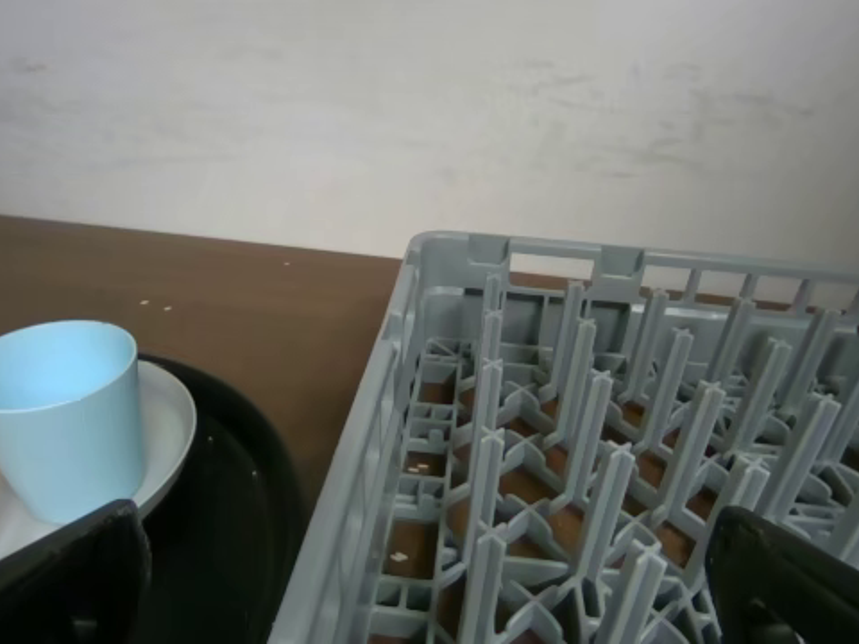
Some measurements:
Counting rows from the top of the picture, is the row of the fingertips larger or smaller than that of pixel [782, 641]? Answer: smaller
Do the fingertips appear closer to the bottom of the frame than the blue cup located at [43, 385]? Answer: yes
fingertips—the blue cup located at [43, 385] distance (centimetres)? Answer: ~29.0 centimetres
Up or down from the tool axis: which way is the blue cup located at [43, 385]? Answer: down
